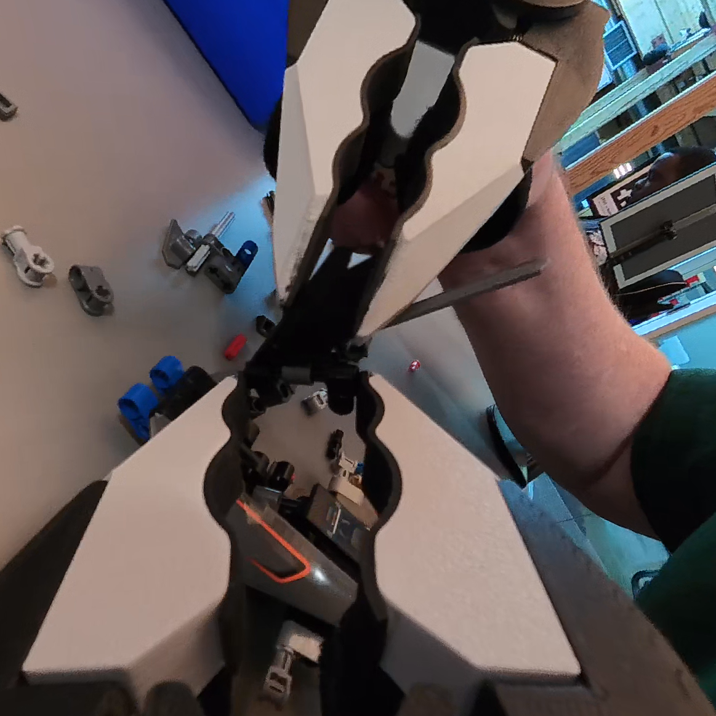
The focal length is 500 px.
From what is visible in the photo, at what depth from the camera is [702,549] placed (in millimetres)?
262

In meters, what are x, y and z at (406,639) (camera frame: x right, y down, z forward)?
(0.006, 0.039, 0.064)

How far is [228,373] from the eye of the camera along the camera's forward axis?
0.193 m

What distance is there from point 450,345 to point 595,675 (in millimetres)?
402

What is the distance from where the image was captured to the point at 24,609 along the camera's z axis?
6.0 centimetres

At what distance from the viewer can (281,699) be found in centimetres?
13.4

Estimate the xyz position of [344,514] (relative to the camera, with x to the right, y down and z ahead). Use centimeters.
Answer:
(-0.5, 5.3, 15.9)

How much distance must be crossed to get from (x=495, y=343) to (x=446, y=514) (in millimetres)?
262

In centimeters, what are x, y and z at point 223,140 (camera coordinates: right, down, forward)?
(-7.6, -11.5, 28.4)

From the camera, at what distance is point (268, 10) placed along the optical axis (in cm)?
28.9

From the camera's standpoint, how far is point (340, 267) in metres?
0.125

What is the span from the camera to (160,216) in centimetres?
20.9

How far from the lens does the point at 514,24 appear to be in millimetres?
164

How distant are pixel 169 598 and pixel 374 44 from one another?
147mm

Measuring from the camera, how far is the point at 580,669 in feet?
0.199
